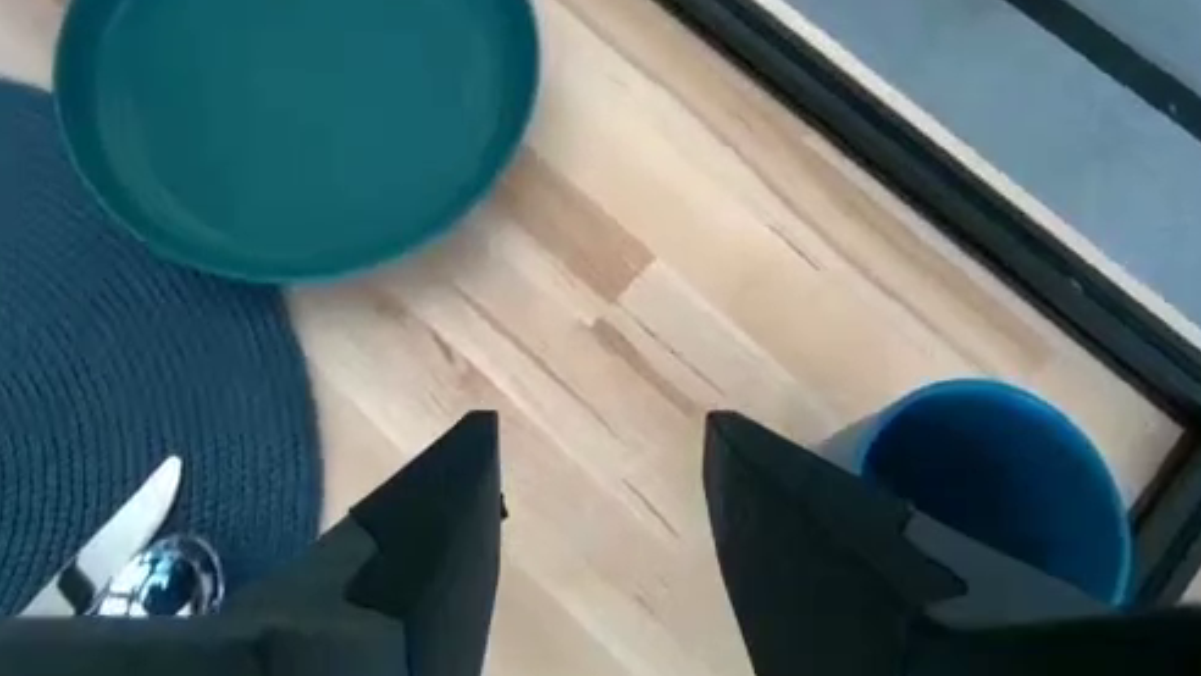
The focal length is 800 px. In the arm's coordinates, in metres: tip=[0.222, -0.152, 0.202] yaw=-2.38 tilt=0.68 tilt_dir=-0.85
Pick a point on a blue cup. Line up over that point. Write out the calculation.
Blue cup: pixel (992, 481)
Going straight down, the gripper lands at: (539, 533)
Gap right in the image ≈ 0.152 m
Gap up in the image ≈ 0.015 m
Image right, in the arm's axes = (cos(yaw), sin(yaw)) = (cos(-2.38), sin(-2.38)) = (-0.724, -0.690)
Image up, in the arm's axes = (-sin(yaw), cos(yaw)) = (0.690, -0.724)
Move = gap right · image right + gap up · image up = 0.152 · (-0.724, -0.690) + 0.015 · (0.690, -0.724) = (-0.100, -0.116) m
New position = tip + move = (0.222, -0.152) + (-0.100, -0.116) = (0.122, -0.268) m
Length of the move = √((-0.100)² + (-0.116)²) = 0.153 m
Already lined up (within 0.02 m)? 0.153 ≥ 0.02, so no
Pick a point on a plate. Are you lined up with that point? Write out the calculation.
Plate: pixel (299, 106)
Going straight down, the gripper lands at: (539, 533)
Gap right in the image ≈ -0.110 m
Gap up in the image ≈ 0.182 m
Image right, in the arm's axes = (cos(yaw), sin(yaw)) = (cos(-2.38), sin(-2.38)) = (-0.724, -0.690)
Image up, in the arm's axes = (-sin(yaw), cos(yaw)) = (0.690, -0.724)
Move = gap right · image right + gap up · image up = -0.110 · (-0.724, -0.690) + 0.182 · (0.690, -0.724) = (0.205, -0.056) m
New position = tip + move = (0.222, -0.152) + (0.205, -0.056) = (0.427, -0.208) m
Length of the move = √(0.205² + (-0.056)²) = 0.213 m
Lined up (within 0.02 m)? 0.213 ≥ 0.02, so no
